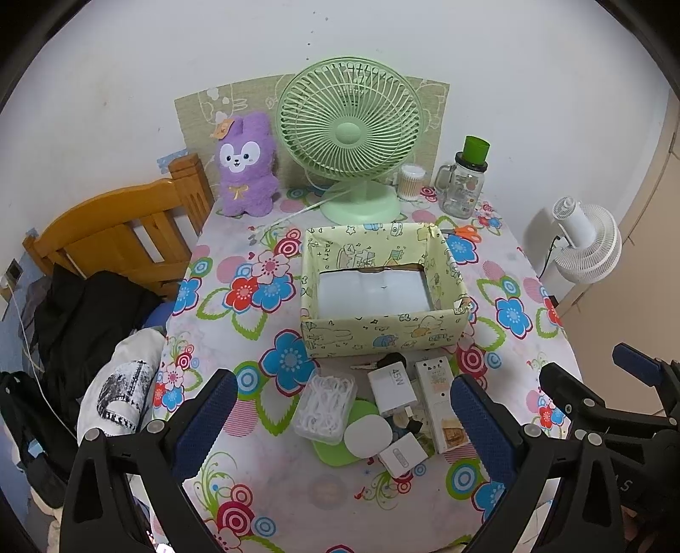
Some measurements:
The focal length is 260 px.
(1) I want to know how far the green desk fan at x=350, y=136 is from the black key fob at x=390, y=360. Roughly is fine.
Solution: 31 cm
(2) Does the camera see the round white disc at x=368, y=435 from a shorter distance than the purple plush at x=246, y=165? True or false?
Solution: true
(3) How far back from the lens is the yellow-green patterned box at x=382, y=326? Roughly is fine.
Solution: 27 cm
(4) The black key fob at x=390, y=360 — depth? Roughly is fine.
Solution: 34 cm
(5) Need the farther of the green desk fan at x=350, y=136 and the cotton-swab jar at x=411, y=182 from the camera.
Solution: the cotton-swab jar
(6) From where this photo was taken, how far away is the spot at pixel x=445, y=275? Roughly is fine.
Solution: 33 cm
